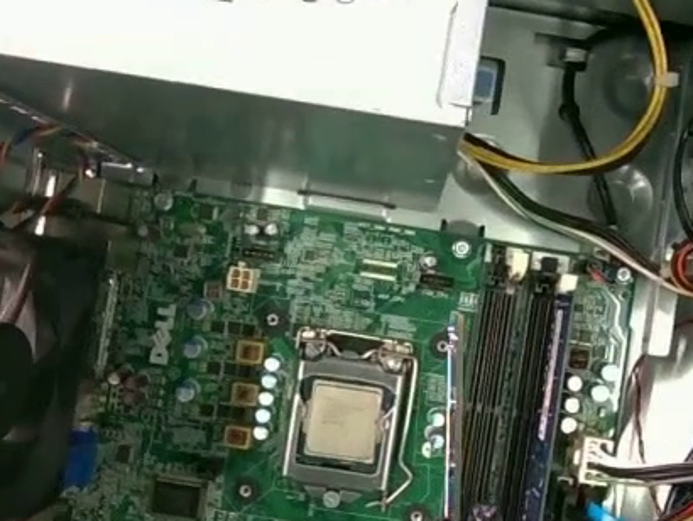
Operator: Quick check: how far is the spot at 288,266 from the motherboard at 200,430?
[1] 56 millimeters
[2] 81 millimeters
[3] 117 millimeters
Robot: 2
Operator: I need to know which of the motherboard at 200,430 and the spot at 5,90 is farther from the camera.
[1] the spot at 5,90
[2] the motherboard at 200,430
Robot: 2
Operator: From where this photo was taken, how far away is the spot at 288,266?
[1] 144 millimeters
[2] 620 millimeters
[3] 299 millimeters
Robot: 3
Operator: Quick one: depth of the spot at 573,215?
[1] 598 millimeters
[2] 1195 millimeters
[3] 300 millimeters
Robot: 3
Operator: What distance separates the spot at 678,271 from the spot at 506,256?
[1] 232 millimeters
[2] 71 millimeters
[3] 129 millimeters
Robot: 2
